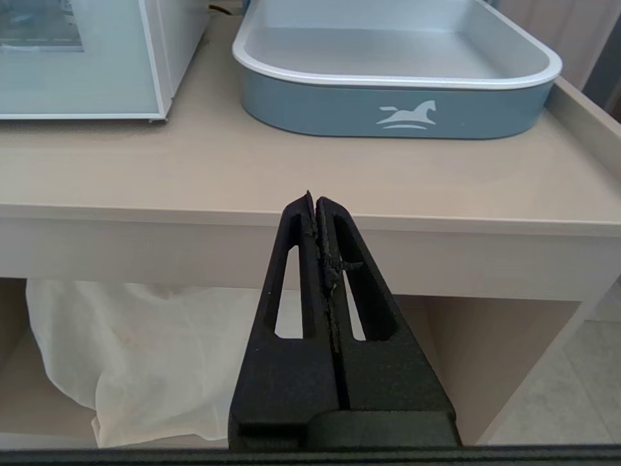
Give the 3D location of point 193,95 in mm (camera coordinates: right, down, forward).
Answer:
(-136, -160, 479)

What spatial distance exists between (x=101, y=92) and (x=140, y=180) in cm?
10.7

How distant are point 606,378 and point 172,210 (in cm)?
135.2

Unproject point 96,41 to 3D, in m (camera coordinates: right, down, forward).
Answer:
(-0.189, -0.169, 0.357)

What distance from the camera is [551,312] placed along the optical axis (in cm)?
48.3

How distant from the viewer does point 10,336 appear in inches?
28.92

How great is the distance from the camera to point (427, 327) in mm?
847

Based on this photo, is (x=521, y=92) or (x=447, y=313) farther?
(x=447, y=313)

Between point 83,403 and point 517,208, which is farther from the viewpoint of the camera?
point 83,403

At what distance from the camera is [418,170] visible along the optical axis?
1.257 feet

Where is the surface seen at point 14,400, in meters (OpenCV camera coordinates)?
(-0.505, 0.286, 0.679)

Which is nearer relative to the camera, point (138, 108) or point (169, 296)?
point (138, 108)

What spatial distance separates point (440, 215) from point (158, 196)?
22.6 centimetres

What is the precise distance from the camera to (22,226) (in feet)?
1.112

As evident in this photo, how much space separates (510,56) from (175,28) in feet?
1.288

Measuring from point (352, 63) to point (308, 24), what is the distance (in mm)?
151

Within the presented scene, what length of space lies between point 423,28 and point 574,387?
3.464 ft

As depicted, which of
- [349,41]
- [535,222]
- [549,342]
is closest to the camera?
[535,222]

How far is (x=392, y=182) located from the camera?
0.367 metres

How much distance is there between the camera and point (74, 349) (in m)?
0.612

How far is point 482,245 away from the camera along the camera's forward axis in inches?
14.20

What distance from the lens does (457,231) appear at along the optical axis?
34.3cm

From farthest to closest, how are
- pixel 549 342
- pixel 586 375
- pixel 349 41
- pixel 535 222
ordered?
pixel 586 375 > pixel 349 41 > pixel 549 342 > pixel 535 222
